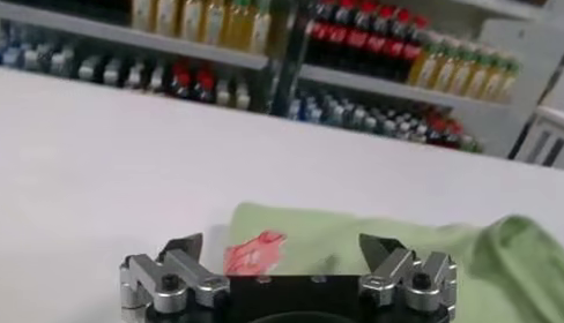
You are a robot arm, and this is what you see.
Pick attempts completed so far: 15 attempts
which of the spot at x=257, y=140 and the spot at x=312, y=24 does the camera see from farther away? The spot at x=312, y=24.
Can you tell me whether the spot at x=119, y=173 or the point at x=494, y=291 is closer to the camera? The point at x=494, y=291.
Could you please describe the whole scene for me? A black and silver gripper is at the bottom of the view, above a white surface with a light green cloth and a small red, crinkled-looking item on it. Behind the surface, shelves hold rows of bottled drinks in various colours.
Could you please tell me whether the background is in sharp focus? No, it's rather blurry.
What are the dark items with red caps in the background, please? Drink bottles
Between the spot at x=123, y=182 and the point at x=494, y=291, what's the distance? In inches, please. 11.9 in.
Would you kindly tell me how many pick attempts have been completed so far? 15 attempts
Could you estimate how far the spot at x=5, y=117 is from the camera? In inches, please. 14.3 in.
